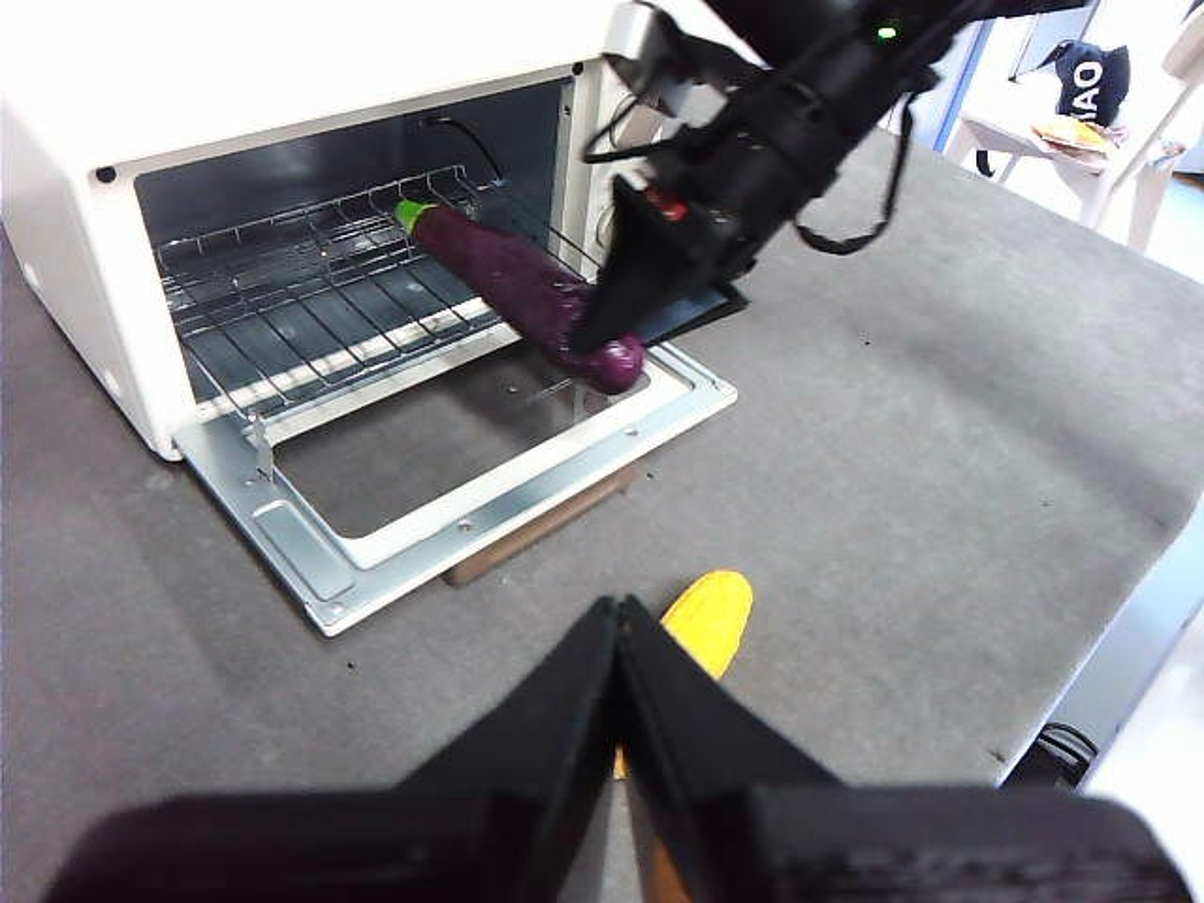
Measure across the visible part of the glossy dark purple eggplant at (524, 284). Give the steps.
Actual span ≈ 4.1 cm
Edge pixels: (498, 314), (549, 256)
Span in the image = √((549 − 498)² + (314 − 256)²) = 77 px
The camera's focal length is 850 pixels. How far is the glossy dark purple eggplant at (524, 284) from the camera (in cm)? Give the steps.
Distance = focal length × actual span ÷ span in the image = 850 × 4.1 ÷ 77 = 45.3 cm
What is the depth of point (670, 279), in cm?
37.9
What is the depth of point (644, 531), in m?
0.51
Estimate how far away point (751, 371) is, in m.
0.64
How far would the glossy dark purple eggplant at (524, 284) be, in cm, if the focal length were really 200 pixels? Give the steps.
Distance = focal length × actual span ÷ span in the image = 200 × 4.1 ÷ 77 = 10.6 cm
